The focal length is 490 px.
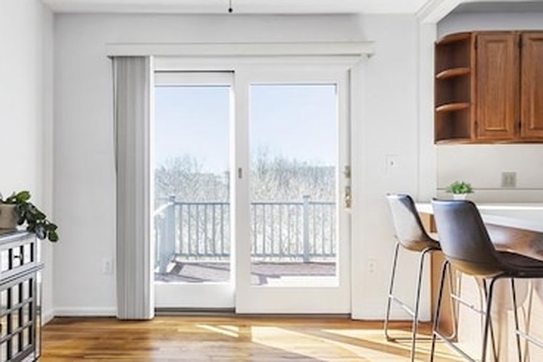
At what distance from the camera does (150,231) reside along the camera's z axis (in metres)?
3.77

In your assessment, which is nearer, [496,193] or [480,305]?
[480,305]

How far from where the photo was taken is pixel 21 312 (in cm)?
240

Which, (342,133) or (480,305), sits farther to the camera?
(342,133)

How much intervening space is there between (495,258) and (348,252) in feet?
6.39

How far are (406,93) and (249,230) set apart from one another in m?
1.64

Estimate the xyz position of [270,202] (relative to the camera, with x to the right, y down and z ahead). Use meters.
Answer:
(-0.02, 0.17, 3.97)

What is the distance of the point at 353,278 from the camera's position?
12.9 ft

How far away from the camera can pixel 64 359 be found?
2.89 m

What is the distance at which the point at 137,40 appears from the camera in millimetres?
3825

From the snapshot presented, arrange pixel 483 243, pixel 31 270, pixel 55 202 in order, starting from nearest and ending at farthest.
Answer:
pixel 483 243 < pixel 31 270 < pixel 55 202

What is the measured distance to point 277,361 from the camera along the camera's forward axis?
2.92 meters

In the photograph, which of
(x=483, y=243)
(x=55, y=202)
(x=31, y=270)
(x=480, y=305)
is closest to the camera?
(x=483, y=243)

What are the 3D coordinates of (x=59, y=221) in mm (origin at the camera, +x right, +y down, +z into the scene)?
(-1682, 320, 3802)

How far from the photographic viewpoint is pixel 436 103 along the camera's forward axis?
396cm

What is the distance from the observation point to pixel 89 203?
150 inches

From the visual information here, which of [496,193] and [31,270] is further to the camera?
[496,193]

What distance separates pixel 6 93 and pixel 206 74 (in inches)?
59.2

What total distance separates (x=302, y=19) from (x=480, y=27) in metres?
1.43

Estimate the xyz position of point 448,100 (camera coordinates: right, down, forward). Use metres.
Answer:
(1.37, -0.63, 3.98)

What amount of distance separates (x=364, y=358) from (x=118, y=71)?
2.71 meters

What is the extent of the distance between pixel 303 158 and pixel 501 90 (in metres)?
1.50

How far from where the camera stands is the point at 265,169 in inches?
156
